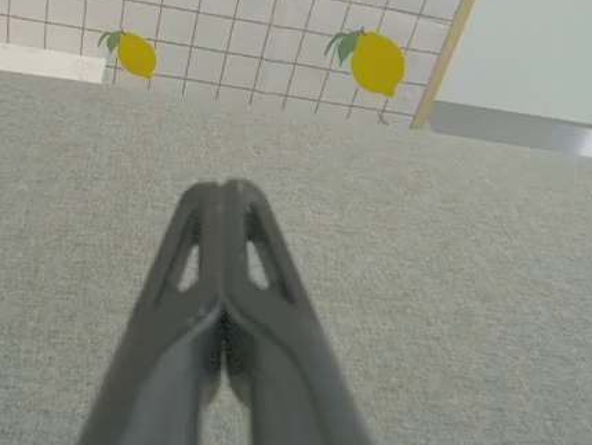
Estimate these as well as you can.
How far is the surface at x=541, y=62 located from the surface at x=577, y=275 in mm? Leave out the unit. 951
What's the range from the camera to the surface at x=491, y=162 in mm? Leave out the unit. 444
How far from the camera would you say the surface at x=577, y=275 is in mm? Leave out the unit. 351
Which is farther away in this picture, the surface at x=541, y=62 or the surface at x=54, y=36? surface at x=541, y=62
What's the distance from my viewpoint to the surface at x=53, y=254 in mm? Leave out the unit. 262
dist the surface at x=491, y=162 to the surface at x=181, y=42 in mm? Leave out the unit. 565
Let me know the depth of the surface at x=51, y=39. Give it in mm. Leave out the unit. 859
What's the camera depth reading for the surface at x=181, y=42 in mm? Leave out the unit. 891
